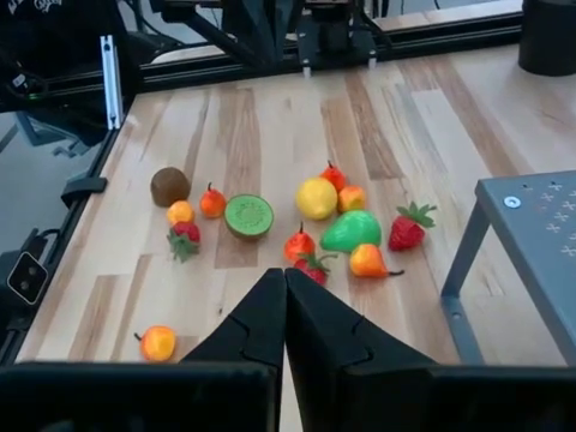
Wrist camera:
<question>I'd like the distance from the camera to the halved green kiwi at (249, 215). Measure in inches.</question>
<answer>16.0</answer>
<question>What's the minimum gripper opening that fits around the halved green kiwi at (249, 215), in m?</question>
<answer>0.050</answer>
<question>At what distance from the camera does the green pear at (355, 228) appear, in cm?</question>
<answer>38.6</answer>
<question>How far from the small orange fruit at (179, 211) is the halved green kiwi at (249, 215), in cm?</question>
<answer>8.3</answer>
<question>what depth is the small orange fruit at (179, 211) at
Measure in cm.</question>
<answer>43.7</answer>
